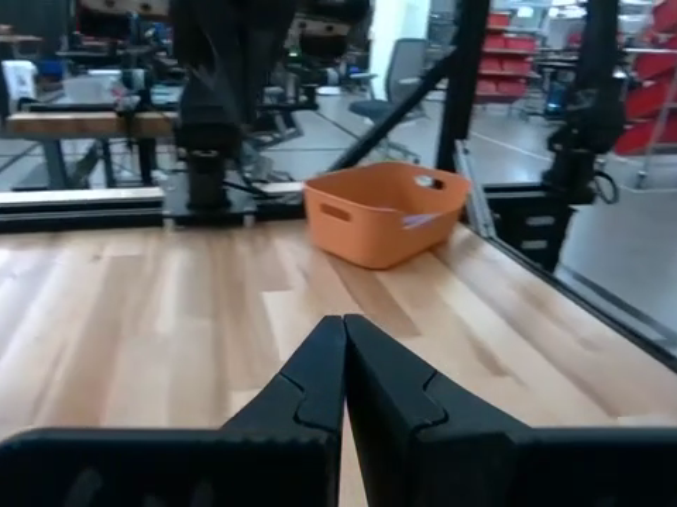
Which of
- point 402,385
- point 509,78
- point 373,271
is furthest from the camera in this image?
point 509,78

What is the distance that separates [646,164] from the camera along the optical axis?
13.338ft

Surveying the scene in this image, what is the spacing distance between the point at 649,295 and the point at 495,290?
7.794 feet

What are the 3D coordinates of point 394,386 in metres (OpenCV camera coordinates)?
(0.008, 0.020, 0.070)

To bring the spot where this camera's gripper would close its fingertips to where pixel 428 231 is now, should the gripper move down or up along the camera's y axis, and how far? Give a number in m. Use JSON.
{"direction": "up", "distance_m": 0.046}

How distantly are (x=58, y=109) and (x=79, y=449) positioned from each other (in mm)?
1832

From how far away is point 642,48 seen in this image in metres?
3.92

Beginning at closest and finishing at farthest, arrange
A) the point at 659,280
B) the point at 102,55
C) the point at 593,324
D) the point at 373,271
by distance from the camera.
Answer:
the point at 593,324 < the point at 373,271 < the point at 102,55 < the point at 659,280

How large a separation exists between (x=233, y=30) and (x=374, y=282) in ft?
1.00

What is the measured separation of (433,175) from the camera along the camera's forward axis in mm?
648

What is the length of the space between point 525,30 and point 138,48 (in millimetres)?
4937

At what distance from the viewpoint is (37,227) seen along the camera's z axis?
22.46 inches

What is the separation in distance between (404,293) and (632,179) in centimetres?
448.6

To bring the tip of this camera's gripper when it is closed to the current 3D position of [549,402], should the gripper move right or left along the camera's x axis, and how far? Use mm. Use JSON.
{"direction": "right", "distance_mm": 155}

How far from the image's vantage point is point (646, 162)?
4064mm

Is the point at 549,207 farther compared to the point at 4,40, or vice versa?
the point at 4,40

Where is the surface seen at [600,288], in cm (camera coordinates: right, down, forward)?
(134.9, 18.0, 245.6)

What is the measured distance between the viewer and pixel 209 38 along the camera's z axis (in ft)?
0.83

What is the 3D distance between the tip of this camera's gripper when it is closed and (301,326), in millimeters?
315

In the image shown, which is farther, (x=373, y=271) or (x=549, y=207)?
(x=549, y=207)

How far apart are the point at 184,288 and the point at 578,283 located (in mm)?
2452

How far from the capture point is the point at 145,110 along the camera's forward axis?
5.126 ft

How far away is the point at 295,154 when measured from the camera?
12.192ft

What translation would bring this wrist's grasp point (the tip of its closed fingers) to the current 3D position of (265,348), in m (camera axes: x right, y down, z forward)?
(-0.064, 0.061, 0.274)

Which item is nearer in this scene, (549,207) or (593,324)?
(593,324)

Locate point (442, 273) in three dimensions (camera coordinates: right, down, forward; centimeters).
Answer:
(11.7, 2.3, 53.0)

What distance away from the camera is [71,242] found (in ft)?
1.79
